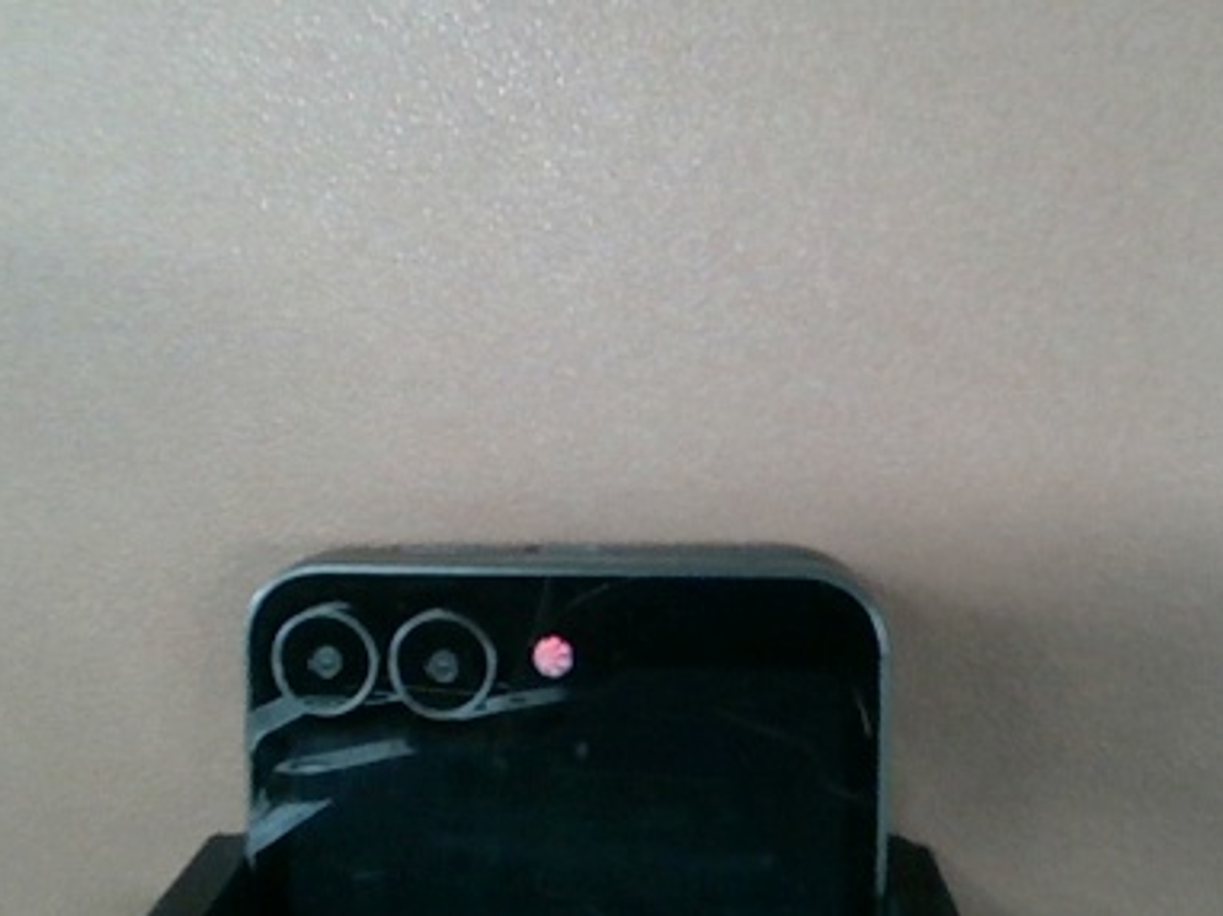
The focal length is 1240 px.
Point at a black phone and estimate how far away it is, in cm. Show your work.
Position in the image: (571, 827)
Edges: (254, 875), (882, 875)
Size in the image = 882 - 254 = 628 px
Real size ≈ 7.2 cm
Depth = focal length · real size / size in the image = 1240 · 7.2 / 628 = 14.2 cm
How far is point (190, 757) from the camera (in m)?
0.158
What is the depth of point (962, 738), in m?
0.148
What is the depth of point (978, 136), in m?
0.145
